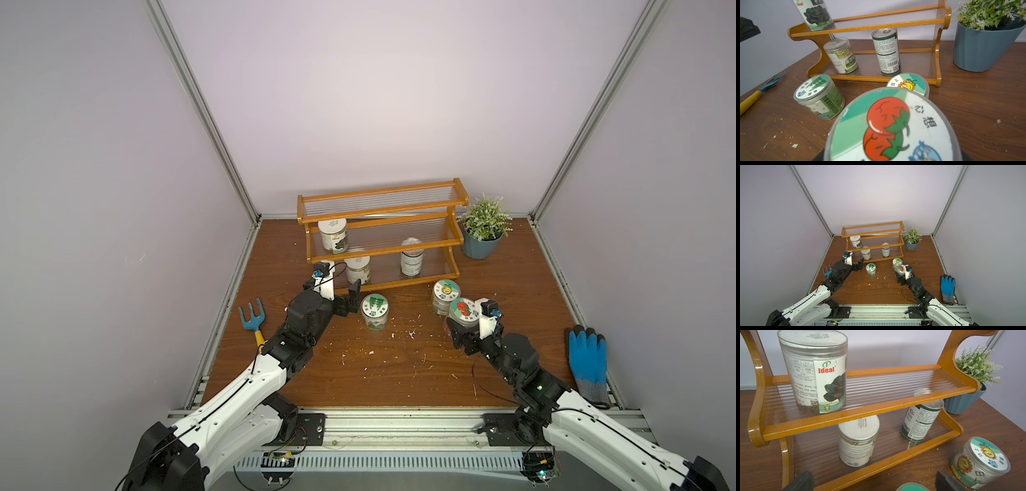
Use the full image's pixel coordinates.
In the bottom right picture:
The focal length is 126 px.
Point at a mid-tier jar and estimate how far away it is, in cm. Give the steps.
Location: (813, 367)
Edge pixels: (787, 369), (846, 369)
Apparent span = 846 - 787 = 59 px
True span ≈ 7.6 cm
Depth = focal length × true span / apparent span = 126 × 7.6 / 59 = 16.2 cm
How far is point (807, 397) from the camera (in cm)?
18.2
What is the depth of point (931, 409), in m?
0.297
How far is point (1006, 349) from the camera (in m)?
0.611
